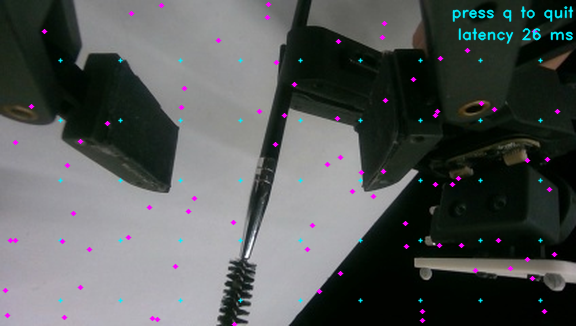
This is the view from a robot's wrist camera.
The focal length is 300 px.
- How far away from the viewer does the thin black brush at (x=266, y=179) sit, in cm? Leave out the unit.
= 9.0
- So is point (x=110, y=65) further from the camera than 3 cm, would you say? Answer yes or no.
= Yes.
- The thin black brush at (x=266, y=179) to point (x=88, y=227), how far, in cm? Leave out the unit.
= 17.7
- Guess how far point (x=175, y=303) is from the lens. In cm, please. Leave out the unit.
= 30.6
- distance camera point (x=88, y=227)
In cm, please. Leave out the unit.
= 20.3
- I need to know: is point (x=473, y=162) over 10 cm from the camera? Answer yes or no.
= Yes.
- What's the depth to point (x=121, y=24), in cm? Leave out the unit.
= 14.9
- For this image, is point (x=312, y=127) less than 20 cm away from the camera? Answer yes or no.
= No.
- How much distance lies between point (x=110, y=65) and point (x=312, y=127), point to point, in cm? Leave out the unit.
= 20.7
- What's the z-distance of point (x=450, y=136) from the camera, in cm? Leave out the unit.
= 14.2
